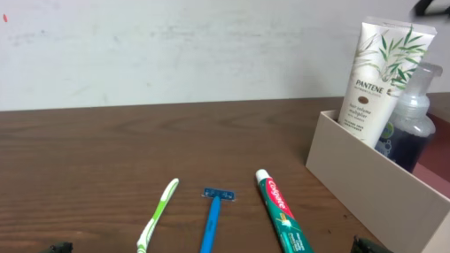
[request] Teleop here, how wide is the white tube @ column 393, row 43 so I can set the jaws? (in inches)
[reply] A gripper closing on the white tube @ column 393, row 43 needs an opening of about 2.4 inches.
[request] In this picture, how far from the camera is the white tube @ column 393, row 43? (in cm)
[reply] In this image, the depth of the white tube @ column 393, row 43 is roughly 29.3 centimetres.
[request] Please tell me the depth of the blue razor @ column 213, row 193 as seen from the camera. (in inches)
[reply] From the lens, the blue razor @ column 213, row 193 is about 14.4 inches away.
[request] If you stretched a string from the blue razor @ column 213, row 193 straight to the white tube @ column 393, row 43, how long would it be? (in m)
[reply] In the real scene, the blue razor @ column 213, row 193 and the white tube @ column 393, row 43 are separated by 0.257 metres, point to point.
